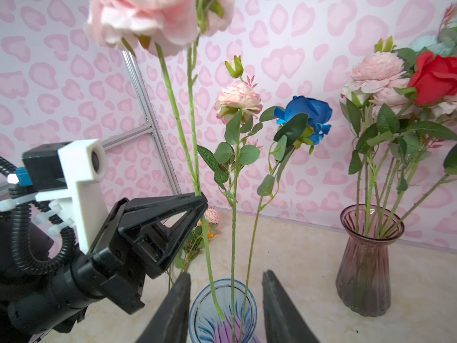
Identify the direction, left or right, in which the vase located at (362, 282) must move to be horizontally centred in the picture. left
Is my hand over to the left of the pink rose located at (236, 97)? Reply YES or NO. YES
In the image, should the vase move up or down to reach the pink rose? up
